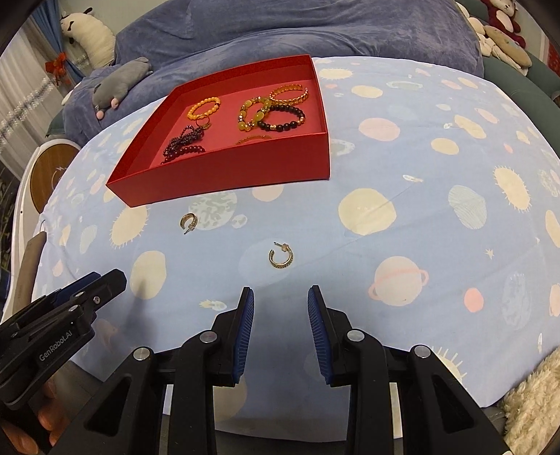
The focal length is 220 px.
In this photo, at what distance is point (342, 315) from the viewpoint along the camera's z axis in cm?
9.0

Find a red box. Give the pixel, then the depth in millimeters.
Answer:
(221, 169), 186 millimeters

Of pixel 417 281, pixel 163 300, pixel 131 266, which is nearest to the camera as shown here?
pixel 417 281

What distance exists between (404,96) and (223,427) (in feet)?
1.39

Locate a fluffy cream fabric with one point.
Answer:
(532,405)

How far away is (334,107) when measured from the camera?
255mm

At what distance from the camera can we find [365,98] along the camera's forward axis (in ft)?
0.85

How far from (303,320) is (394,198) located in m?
0.12

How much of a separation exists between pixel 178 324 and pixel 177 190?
0.13 meters

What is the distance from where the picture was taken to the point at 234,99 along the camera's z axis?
322 millimetres

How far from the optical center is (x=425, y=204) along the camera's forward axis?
160 millimetres

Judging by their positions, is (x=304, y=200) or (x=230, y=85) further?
(x=230, y=85)

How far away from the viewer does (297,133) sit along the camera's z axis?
0.24 metres

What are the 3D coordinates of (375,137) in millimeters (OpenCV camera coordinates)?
(101, -97, 212)

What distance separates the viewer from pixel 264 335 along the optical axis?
13.6 centimetres

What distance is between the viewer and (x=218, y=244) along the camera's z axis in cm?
18.1

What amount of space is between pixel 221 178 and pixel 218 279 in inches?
3.53

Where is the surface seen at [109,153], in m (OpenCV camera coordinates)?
(-0.371, -0.168, 0.367)

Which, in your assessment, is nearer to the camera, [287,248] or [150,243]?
[287,248]
